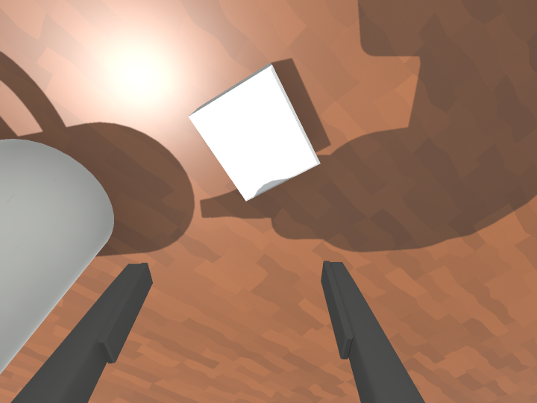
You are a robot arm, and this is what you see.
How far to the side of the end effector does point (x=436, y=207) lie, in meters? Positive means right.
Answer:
0.101
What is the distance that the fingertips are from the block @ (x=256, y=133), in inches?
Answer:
2.0
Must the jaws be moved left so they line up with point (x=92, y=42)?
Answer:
Yes
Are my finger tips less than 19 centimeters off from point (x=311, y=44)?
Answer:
Yes
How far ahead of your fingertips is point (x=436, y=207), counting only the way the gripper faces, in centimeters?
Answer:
4.4
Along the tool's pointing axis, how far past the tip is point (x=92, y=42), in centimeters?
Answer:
4.3
